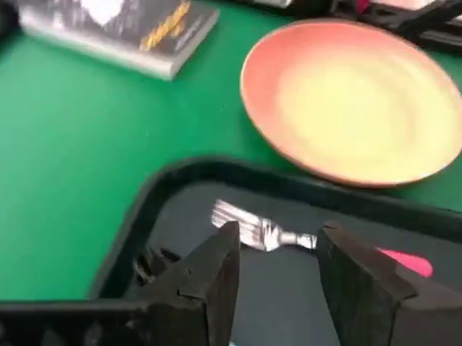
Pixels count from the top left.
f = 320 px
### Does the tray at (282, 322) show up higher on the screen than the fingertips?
No.

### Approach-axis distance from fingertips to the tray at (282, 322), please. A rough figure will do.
Approximately 94 mm.

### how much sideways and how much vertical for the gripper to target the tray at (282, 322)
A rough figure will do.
Move 15 mm right and 130 mm down.

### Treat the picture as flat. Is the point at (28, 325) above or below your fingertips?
The point at (28, 325) appears below the fingertips in the picture.

